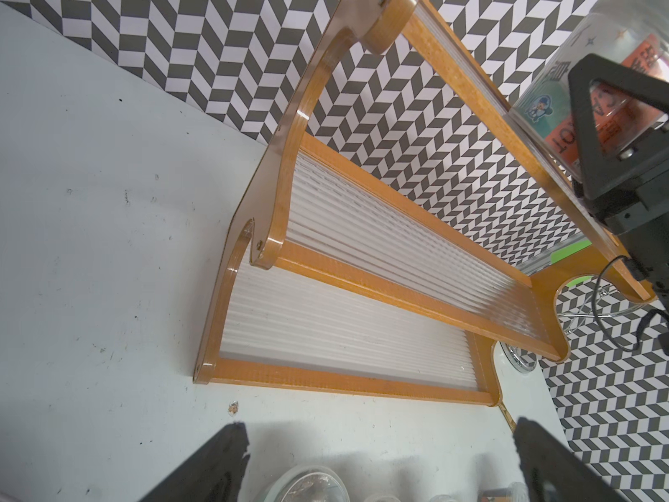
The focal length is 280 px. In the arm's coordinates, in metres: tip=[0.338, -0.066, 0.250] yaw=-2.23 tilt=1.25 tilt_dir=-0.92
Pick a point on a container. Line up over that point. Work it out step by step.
Container: pixel (653, 35)
Going straight down, the gripper lands at: (198, 480)
Offset right in the picture ≈ 0.089 m
Offset up in the picture ≈ 0.179 m
Picture right, in the arm's axes = (cos(yaw), sin(yaw)) = (cos(-2.23), sin(-2.23)) = (-0.612, -0.790)
Picture up, in the arm's axes = (-sin(yaw), cos(yaw)) = (0.790, -0.612)
Move = offset right · picture right + offset up · picture up = 0.089 · (-0.612, -0.790) + 0.179 · (0.790, -0.612) = (0.087, -0.180) m
New position = tip + move = (0.338, -0.066) + (0.087, -0.180) = (0.425, -0.246) m
Distance to move = √(0.087² + (-0.180)²) = 0.200 m
Lined up to begin with (within 0.02 m)? 0.200 ≥ 0.02, so no
